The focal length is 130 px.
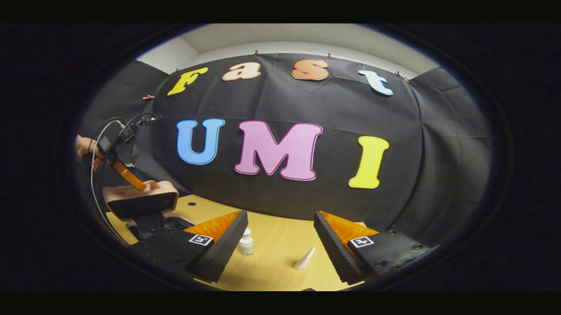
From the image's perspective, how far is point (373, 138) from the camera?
19.67 inches

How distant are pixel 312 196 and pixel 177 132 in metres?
0.89

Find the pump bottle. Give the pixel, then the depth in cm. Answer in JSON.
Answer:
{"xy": [246, 241], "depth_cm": 32.9}

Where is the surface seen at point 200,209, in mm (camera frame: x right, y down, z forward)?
(-479, 283, 640)

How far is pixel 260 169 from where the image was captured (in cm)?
61.3

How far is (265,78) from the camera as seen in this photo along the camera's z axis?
21.18 inches

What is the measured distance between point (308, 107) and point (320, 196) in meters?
0.47

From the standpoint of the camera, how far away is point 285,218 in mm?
676

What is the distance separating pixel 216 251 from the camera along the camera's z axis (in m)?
0.06

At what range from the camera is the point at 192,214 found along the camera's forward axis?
0.58 metres

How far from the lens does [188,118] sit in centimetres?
58.9

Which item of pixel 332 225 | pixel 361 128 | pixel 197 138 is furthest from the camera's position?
pixel 197 138

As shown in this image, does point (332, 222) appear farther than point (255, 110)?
No

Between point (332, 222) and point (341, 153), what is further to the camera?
point (341, 153)

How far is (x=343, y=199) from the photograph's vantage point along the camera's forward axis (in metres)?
0.58

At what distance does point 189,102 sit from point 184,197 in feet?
2.47

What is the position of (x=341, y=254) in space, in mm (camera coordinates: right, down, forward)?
(40, 66, 61)

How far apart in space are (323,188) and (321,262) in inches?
15.02
